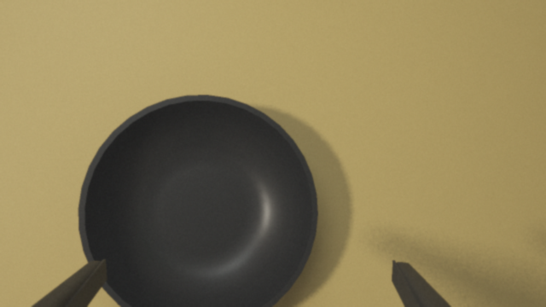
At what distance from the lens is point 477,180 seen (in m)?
0.30

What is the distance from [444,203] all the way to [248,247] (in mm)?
122

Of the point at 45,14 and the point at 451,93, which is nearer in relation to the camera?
the point at 45,14

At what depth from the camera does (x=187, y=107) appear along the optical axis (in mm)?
250

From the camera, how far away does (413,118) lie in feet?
0.97

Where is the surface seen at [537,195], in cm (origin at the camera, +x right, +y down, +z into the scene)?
(16.6, 2.6, 30.5)

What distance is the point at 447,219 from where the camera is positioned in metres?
0.29

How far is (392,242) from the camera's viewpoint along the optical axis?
28.7 centimetres

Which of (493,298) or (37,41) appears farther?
(493,298)

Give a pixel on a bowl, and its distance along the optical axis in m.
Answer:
(199, 206), 0.267 m

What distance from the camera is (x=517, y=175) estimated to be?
11.95 inches

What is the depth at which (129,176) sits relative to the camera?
0.26 meters

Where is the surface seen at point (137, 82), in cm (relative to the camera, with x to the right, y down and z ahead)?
(-7.5, -4.0, 27.2)

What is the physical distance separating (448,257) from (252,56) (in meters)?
0.17

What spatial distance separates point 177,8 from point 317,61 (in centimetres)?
8.7

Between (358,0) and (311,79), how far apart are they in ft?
0.19

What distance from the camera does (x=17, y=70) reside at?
26.2 cm
